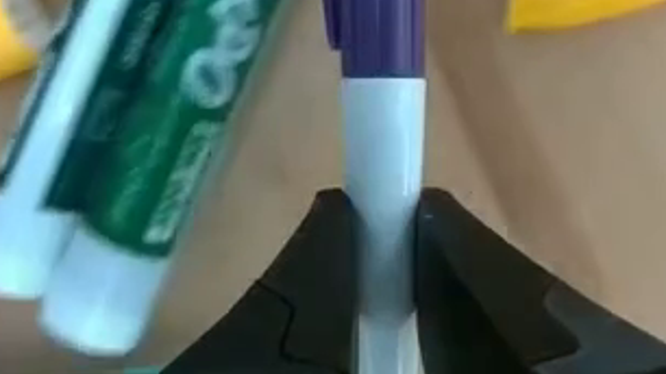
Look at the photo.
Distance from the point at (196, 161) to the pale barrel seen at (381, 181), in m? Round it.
0.03 m
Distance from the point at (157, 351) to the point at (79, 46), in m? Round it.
0.06 m
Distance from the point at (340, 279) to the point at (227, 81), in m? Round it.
0.05 m
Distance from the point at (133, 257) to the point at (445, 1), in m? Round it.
0.07 m
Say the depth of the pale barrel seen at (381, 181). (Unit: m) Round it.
0.10 m
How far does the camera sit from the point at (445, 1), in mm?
126 mm
